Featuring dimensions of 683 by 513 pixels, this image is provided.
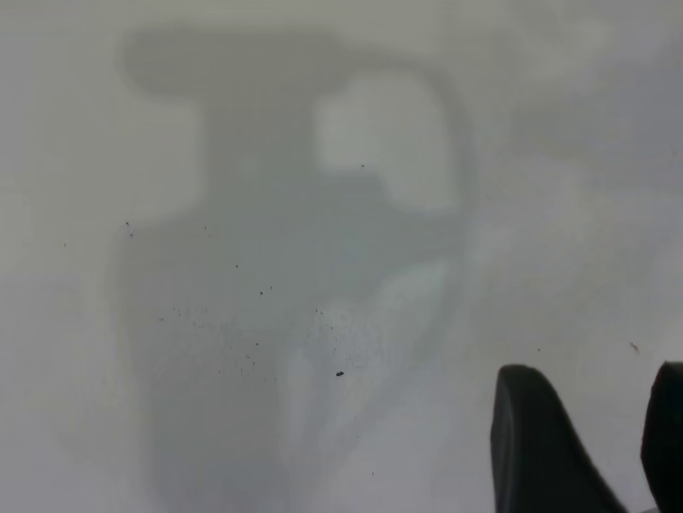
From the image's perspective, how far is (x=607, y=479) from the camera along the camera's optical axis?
1.225ft

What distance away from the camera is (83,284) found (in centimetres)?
30.4

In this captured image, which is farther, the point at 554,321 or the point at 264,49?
the point at 554,321

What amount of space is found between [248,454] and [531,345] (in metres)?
0.158

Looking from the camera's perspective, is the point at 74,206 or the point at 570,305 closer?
the point at 74,206

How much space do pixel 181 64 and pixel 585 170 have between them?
19.8 centimetres

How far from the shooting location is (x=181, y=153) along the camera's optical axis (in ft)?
0.970

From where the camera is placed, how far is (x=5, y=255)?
296 mm

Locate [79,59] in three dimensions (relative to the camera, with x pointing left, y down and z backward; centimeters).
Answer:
(11.4, -8.7, -28.0)

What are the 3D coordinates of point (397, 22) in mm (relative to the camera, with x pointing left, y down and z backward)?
(-22, -108, -295)

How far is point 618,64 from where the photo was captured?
31.4cm

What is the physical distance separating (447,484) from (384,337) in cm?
9.4

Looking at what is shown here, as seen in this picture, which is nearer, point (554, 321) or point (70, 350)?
point (70, 350)

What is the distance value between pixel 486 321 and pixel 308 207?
4.32 inches

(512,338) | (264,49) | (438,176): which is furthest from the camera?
(512,338)

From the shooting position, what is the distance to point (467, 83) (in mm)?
306

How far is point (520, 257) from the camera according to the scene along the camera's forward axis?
332 millimetres

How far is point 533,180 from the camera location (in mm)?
323

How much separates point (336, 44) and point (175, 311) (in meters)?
0.145

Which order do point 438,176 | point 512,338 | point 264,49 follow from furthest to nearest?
point 512,338
point 438,176
point 264,49

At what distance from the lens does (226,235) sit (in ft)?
1.009

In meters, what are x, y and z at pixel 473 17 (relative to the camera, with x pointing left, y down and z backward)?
(-0.057, -0.112, -0.299)

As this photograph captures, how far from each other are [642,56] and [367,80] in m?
0.134
